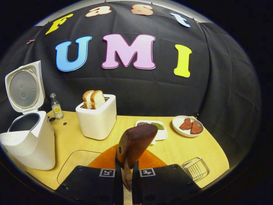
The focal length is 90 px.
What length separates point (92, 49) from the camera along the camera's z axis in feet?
1.488

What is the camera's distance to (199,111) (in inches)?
30.07

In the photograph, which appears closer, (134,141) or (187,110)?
(134,141)

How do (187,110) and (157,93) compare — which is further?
(187,110)

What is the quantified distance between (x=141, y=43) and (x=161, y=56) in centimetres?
16.8

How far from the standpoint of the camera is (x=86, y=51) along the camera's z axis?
448 millimetres

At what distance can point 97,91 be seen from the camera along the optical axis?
0.343 meters

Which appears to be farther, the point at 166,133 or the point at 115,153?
the point at 166,133

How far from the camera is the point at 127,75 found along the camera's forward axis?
564mm

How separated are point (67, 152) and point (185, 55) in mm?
986

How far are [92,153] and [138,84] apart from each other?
51.6cm

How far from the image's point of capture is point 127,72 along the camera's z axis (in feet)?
1.830

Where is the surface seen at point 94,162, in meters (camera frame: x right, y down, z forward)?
(-0.044, 0.075, 0.071)

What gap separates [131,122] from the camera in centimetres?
49.4

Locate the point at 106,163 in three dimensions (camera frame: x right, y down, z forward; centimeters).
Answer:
(-3.0, 7.5, 7.4)

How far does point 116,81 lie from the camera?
1.873 ft

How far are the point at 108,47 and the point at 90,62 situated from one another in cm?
16.2

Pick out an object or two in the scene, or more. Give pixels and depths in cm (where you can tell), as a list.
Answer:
- plate (188,125): 43.9 cm
- small bottle (56,107): 39.4 cm
- rice cooker (29,142)
- white toaster (96,120): 30.2 cm
- wire basket (196,168)
